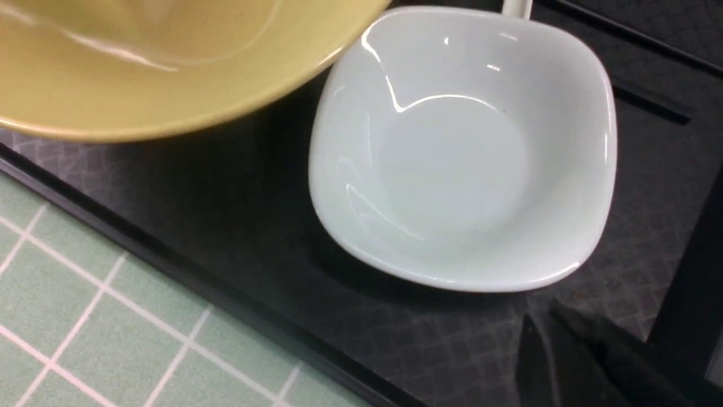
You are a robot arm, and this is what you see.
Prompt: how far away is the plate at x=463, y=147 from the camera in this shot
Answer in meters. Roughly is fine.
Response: Close to 0.24 meters.

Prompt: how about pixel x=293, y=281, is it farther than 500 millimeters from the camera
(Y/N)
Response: N

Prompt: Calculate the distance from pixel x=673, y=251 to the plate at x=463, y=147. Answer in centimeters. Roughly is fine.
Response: Best guess: 10 centimeters.

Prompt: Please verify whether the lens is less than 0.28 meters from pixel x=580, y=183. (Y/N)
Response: Y

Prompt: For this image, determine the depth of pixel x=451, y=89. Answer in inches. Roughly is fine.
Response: Roughly 10 inches.

